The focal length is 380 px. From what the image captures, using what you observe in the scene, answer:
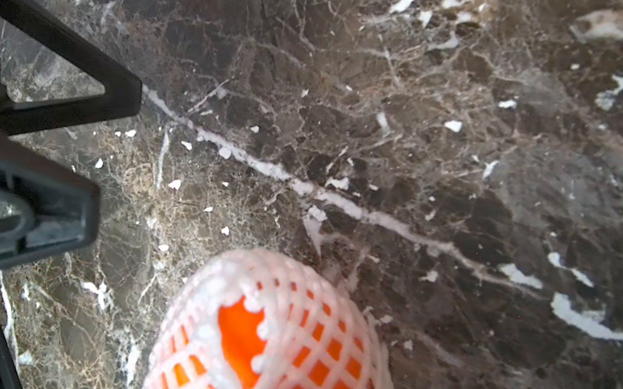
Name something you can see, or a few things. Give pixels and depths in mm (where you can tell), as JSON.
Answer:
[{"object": "foam net", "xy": [266, 266]}, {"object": "orange", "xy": [237, 342], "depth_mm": 96}]

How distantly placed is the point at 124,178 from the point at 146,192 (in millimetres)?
23

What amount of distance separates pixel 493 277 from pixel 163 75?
0.686 feet

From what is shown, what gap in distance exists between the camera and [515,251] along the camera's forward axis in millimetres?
156

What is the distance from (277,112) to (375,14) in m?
0.06

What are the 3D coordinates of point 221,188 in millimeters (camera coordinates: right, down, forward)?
(-51, -3, 203)

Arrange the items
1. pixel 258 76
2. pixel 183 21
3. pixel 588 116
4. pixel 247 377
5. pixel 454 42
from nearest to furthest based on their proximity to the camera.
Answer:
pixel 247 377, pixel 588 116, pixel 454 42, pixel 258 76, pixel 183 21

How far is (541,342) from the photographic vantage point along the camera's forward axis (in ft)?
0.48

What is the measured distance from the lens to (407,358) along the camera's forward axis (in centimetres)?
15.7

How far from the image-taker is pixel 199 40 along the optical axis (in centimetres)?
23.3

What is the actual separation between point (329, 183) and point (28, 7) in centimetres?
14.1

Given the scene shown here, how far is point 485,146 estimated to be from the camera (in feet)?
0.55

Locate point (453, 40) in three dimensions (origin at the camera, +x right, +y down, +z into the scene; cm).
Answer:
(6.0, -6.3, 18.3)

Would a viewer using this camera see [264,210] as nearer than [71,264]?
Yes

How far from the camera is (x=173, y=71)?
9.20 inches

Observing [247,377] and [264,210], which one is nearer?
[247,377]

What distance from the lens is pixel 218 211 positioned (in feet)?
0.66

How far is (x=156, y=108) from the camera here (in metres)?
0.23
